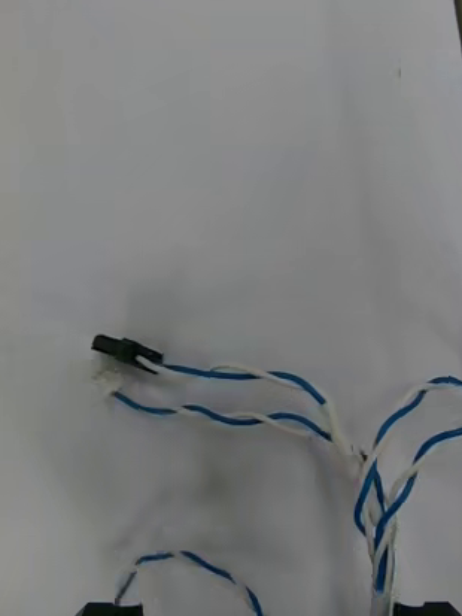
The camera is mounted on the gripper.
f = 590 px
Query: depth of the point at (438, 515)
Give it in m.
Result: 0.120
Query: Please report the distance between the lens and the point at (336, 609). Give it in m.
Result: 0.126
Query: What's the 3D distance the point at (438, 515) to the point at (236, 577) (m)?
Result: 0.046
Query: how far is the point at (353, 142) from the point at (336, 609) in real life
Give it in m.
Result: 0.099
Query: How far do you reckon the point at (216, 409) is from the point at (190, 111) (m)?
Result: 0.059
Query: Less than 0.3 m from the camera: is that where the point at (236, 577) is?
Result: yes
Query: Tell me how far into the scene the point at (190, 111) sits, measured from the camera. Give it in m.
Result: 0.113
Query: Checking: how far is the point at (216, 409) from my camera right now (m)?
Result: 0.121
